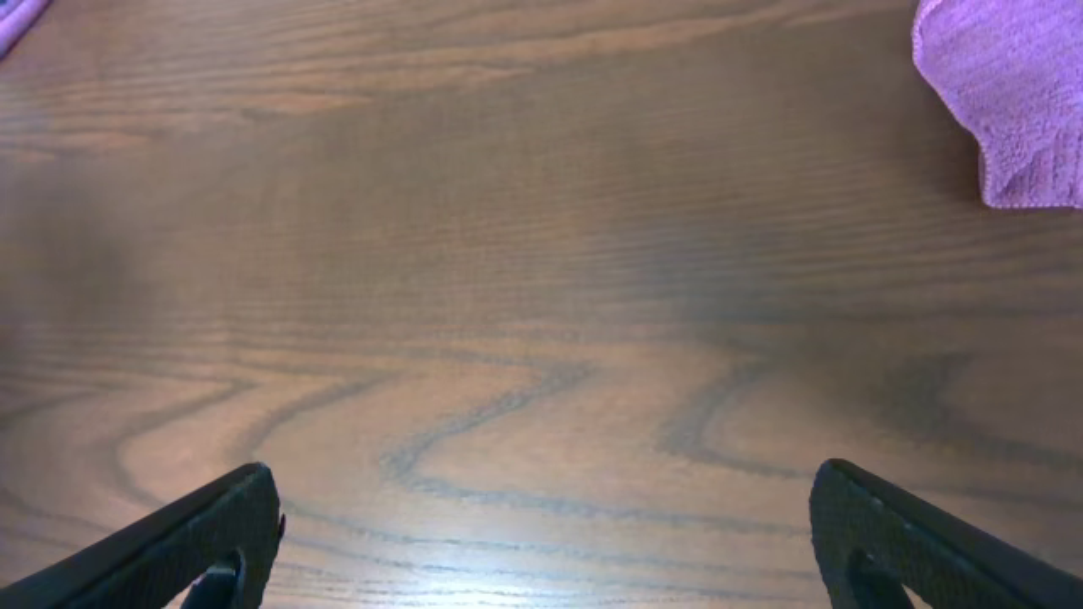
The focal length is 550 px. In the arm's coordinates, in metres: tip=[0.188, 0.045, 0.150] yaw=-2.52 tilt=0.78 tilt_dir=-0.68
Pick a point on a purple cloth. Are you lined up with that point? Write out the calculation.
Purple cloth: pixel (999, 48)
Where the gripper would land if lowered straight down: (631, 491)
Offset right in the picture ≈ 0.175 m
Offset up in the picture ≈ 0.189 m
Picture right, in the arm's axes = (cos(yaw), sin(yaw)) = (cos(-2.52), sin(-2.52)) = (-0.813, -0.582)
Picture up, in the arm's axes = (-sin(yaw), cos(yaw)) = (0.582, -0.813)
Move = offset right × picture right + offset up × picture up = 0.175 × (-0.813, -0.582) + 0.189 × (0.582, -0.813) = (-0.032, -0.256) m
Goal = tip + move = (0.188, 0.045) + (-0.032, -0.256) = (0.156, -0.211) m
Distance to move = √((-0.032)² + (-0.256)²) = 0.258 m
Lined up (within 0.02 m)? 0.258 ≥ 0.02, so no
